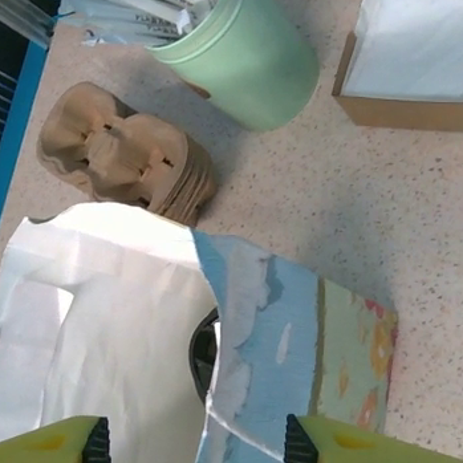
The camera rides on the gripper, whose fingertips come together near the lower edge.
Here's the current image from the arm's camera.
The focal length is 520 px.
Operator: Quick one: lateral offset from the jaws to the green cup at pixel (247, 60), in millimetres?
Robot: It comes to 45 millimetres to the right.
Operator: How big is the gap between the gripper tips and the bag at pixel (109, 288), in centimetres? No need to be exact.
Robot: That's about 24 centimetres.
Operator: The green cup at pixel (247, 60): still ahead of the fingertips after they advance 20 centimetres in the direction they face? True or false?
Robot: True
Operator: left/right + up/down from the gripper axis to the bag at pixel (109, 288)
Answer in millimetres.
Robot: Shift 52 millimetres to the left and 93 millimetres down.
